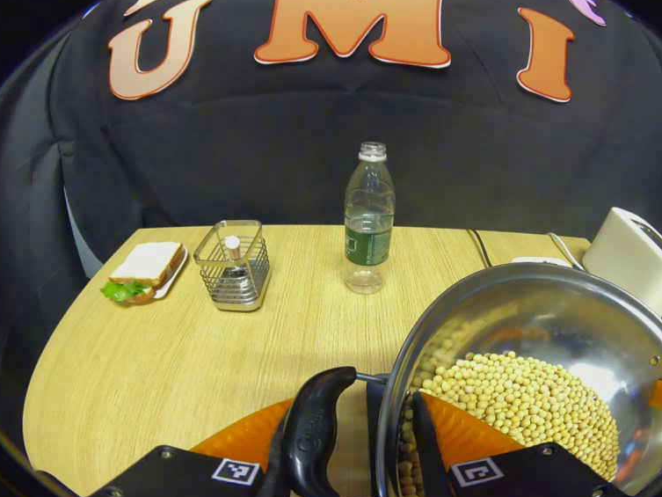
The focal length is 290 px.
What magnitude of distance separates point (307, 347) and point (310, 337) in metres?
0.013

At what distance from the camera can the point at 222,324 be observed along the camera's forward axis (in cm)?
27.6

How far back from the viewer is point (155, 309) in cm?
29.1

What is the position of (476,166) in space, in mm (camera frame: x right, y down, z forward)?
(268, -179, 455)

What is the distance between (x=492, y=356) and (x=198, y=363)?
0.857 feet

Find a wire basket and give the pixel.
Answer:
(232, 265)

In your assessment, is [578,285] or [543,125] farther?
[543,125]

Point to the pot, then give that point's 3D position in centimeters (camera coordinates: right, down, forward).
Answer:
(564, 324), at (19.7, 7.0, 16.9)

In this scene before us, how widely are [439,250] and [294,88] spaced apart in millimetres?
372

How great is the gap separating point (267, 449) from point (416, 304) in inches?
9.81

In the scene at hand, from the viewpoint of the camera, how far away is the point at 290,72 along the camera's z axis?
0.364 m

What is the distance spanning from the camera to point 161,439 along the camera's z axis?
0.154 metres

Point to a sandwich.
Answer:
[142, 270]

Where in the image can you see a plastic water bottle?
(368, 218)

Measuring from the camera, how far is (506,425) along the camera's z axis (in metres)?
0.122

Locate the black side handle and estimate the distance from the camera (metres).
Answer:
(314, 434), 0.089 metres

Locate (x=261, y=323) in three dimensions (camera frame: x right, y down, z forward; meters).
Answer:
(-0.074, 0.088, 0.279)

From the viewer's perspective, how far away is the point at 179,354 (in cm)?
23.8

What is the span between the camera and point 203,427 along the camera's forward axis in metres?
0.173

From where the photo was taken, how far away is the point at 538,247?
40.7 cm

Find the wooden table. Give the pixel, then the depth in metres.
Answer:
(186, 360), 0.234 metres

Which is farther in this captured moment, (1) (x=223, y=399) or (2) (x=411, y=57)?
(2) (x=411, y=57)
